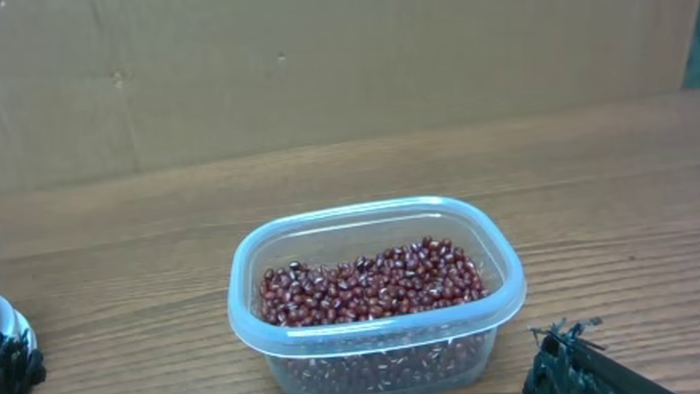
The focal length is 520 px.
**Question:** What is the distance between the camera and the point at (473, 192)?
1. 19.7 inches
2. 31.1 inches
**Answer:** 1.

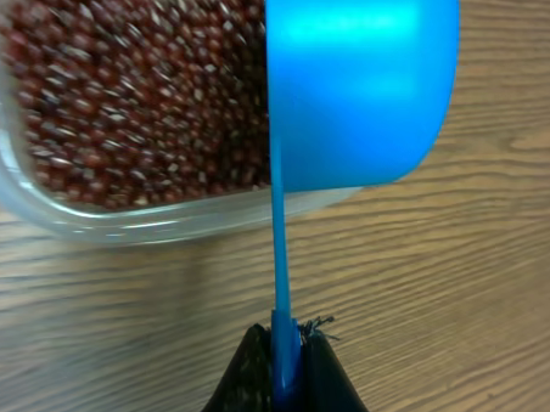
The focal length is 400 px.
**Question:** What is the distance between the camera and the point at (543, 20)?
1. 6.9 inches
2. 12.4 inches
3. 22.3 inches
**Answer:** 2.

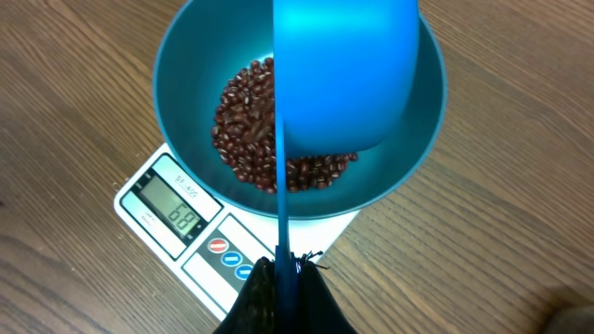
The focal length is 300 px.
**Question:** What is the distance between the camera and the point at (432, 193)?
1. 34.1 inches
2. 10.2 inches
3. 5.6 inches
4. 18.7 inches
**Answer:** 2.

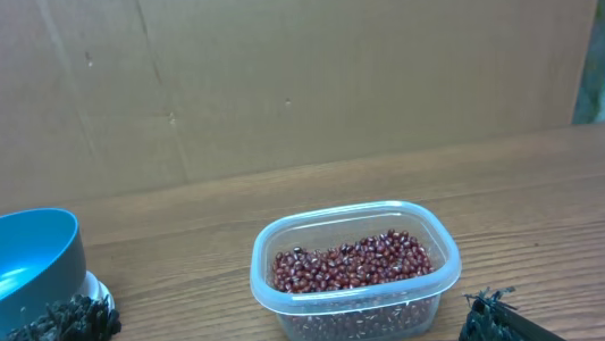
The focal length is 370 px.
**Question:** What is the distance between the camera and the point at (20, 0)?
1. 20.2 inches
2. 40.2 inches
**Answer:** 1.

